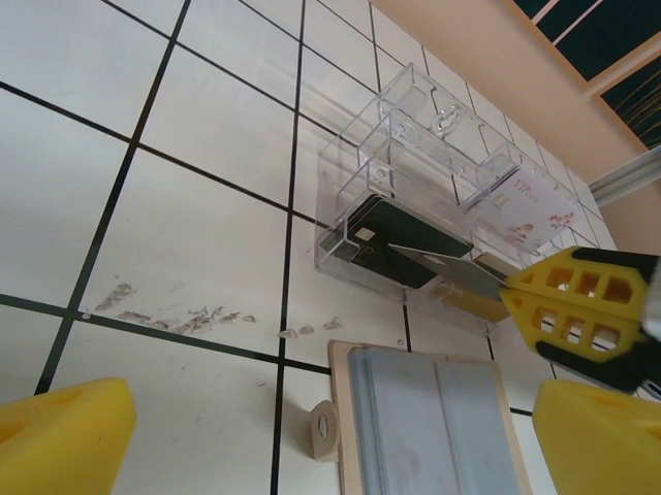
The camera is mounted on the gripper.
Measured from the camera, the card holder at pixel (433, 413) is 25.1 cm away.
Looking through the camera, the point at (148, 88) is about 24.1 cm away.
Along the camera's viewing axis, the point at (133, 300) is 18.1 cm out.
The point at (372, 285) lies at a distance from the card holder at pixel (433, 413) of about 9.0 cm.
